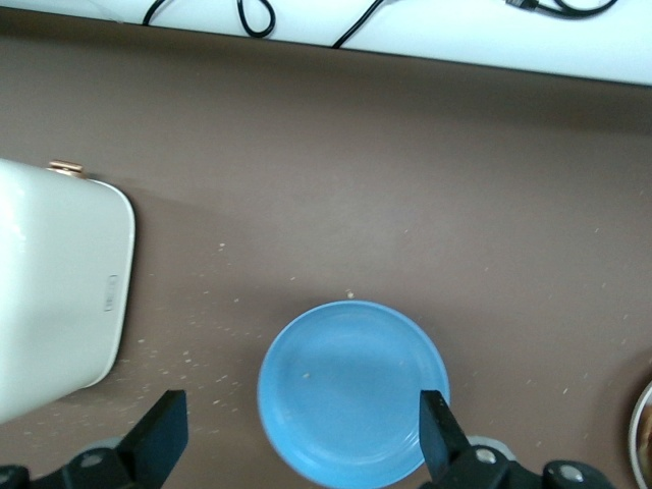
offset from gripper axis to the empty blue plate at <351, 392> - Right 3.4cm; down 11.8cm
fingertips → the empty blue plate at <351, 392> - 28.4cm
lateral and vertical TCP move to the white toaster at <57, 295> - Left 22.4cm; up 0.7cm
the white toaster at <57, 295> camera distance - 33.6cm
